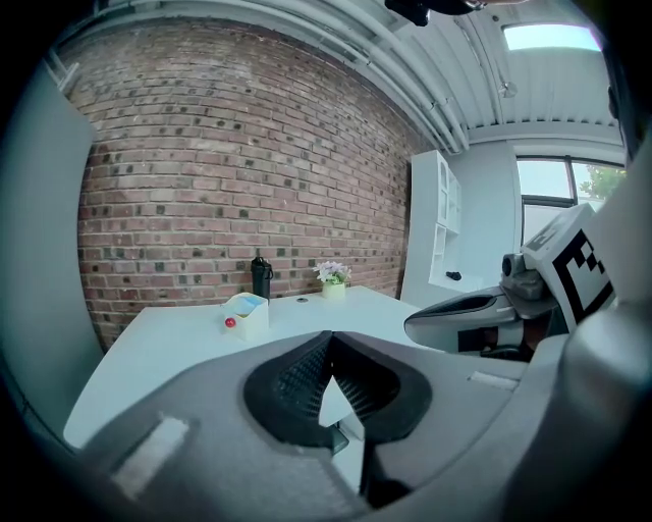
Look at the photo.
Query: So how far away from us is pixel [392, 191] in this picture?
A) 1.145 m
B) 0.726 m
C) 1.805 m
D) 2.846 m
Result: A) 1.145 m
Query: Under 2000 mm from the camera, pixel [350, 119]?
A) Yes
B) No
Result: A) Yes
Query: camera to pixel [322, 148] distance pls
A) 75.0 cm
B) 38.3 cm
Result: A) 75.0 cm
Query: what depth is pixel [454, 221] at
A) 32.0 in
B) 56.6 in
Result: B) 56.6 in
